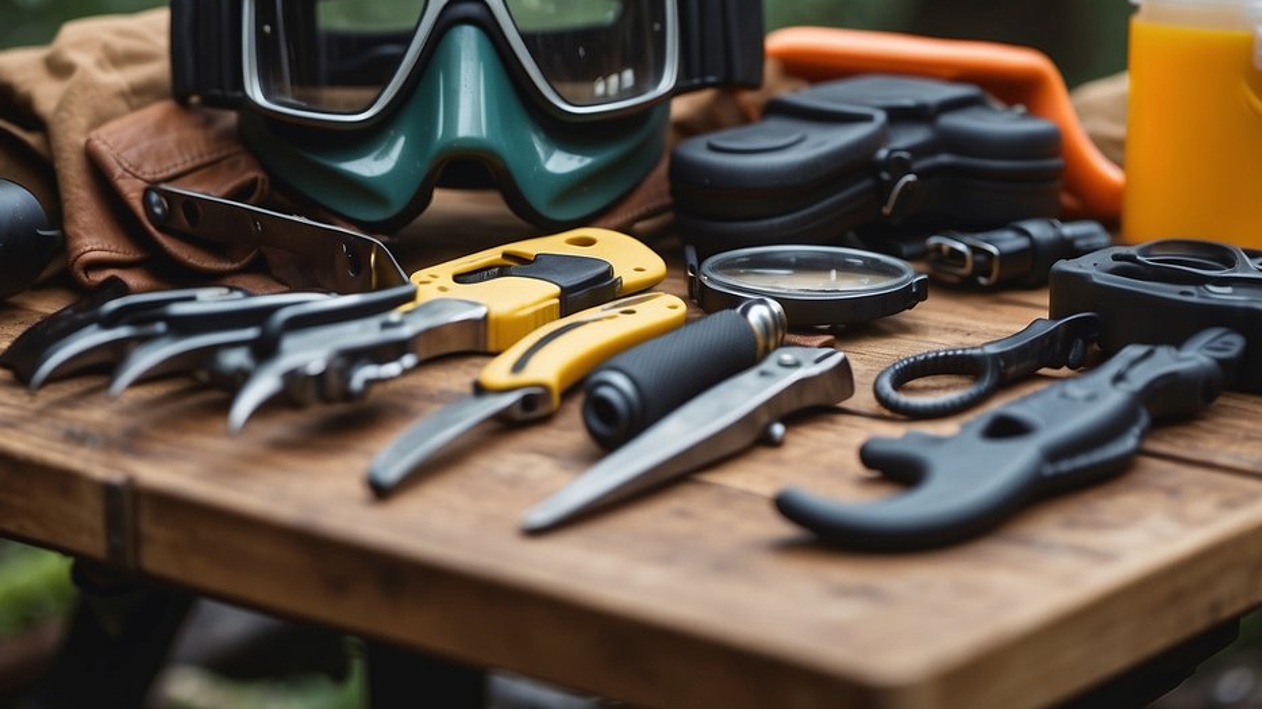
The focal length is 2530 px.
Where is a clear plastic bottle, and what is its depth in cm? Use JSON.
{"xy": [1219, 85], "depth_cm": 88.3}
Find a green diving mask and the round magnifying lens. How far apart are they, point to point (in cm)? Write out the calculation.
Green diving mask: at (461, 39), depth: about 84.5 cm
Round magnifying lens: at (810, 282), depth: about 83.2 cm
Gap across the image: about 14.1 cm
Depth gap = 84.5 - 83.2 = 1.3 cm
Distance = sqrt(gap across the image^2 + depth gap^2) = sqrt(14.1^2 + 1.3^2) = 14.2 cm
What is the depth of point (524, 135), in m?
0.857
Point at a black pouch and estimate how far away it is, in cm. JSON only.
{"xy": [866, 168], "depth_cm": 87.8}
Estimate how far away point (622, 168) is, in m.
0.898
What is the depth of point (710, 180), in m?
0.864
